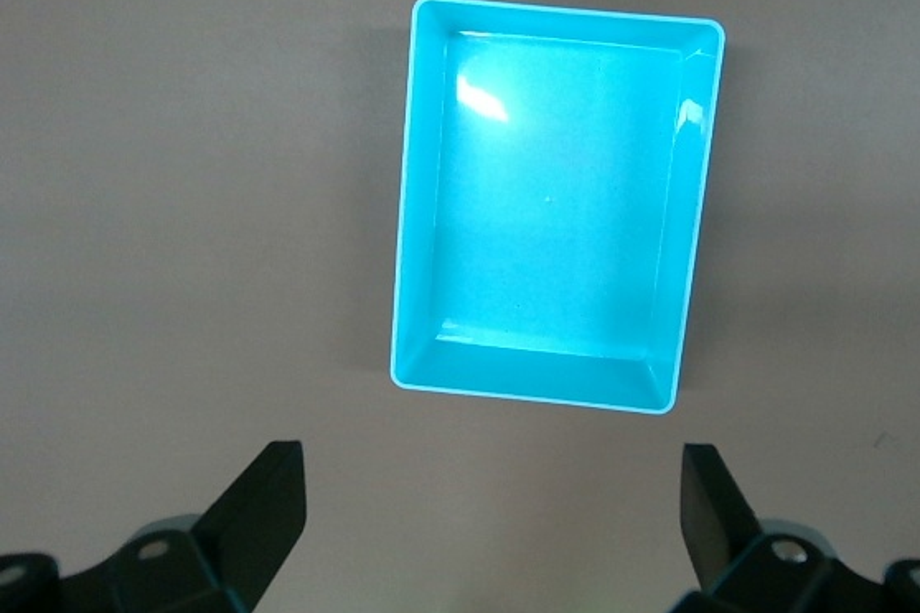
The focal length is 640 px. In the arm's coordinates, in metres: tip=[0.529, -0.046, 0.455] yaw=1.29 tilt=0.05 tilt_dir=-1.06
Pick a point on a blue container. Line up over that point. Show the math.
Blue container: at (403, 249)
Spot straight below the gripper: (539, 245)
Error right in the picture ≈ -0.110 m
Error up in the picture ≈ 0.011 m
Picture right, in the arm's axes = (cos(yaw), sin(yaw)) = (cos(1.29), sin(1.29)) = (0.277, 0.961)
Picture up, in the arm's axes = (-sin(yaw), cos(yaw)) = (-0.961, 0.277)
Move = error right · picture right + error up · picture up = -0.110 · (0.277, 0.961) + 0.011 · (-0.961, 0.277) = (-0.041, -0.103) m
New position = tip + move = (0.529, -0.046) + (-0.041, -0.103) = (0.488, -0.149) m
Distance to move = √((-0.041)² + (-0.103)²) = 0.111 m
Lined up before moving (within 0.02 m)? 0.111 ≥ 0.02, so no
